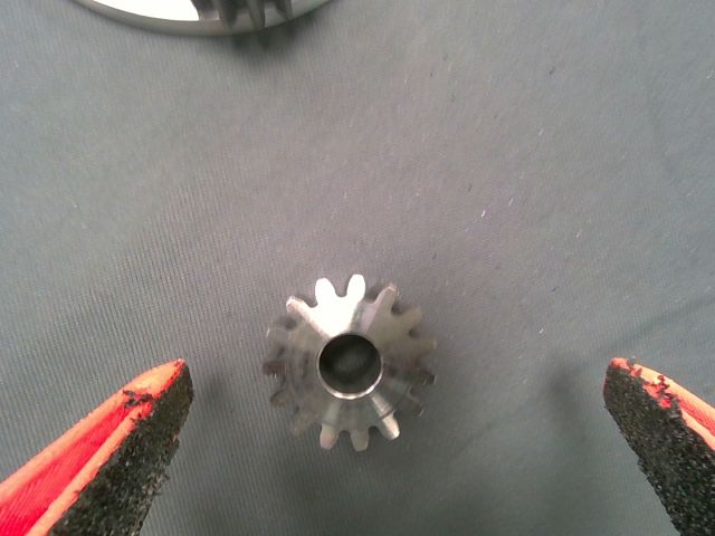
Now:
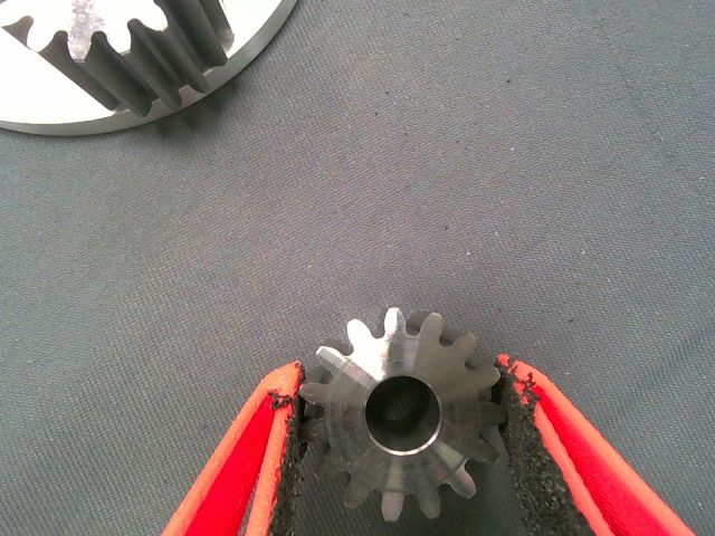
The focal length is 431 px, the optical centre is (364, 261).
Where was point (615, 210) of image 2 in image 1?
[612, 205]
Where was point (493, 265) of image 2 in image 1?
[501, 229]
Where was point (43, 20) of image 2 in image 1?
out of view
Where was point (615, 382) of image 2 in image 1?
[577, 347]
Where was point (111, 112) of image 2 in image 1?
[198, 15]
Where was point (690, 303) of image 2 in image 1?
[653, 295]
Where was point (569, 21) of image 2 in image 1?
[615, 31]
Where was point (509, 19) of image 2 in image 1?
[565, 16]
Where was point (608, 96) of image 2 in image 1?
[631, 106]
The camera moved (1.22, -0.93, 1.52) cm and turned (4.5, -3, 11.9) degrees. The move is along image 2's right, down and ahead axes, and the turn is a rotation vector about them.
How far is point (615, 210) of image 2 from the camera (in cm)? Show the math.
In image 1: (612, 205)
Lens distortion: small
Without the rotation = (612, 205) rotated by (-4.5, 3, -11.9) degrees = (626, 185)
Shift in y = 185 - 210 = -25 px
Pixels from centre = 185 - 261 = -76 px
Depth = (focal length · move down - pixels from centre · move ahead) / shift = (431 · (-0.93) - (-76) · 1.52) / (-25) = (-400.83 - (-115.52)) / (-25) = -285.31 / (-25) = 11.4 cm
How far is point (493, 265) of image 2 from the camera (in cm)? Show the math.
In image 1: (501, 229)
Lens distortion: small
Without the rotation = (501, 229) rotated by (-4.5, 3, -11.9) degrees = (519, 232)
Shift in y = 232 - 265 = -33 px
Pixels from centre = 232 - 261 = -29 px
Depth = (focal length · move down - pixels from centre · move ahead) / shift = (431 · (-0.93) - (-29) · 1.52) / (-33) = (-400.83 - (-44.08)) / (-33) = -356.75 / (-33) = 10.8 cm
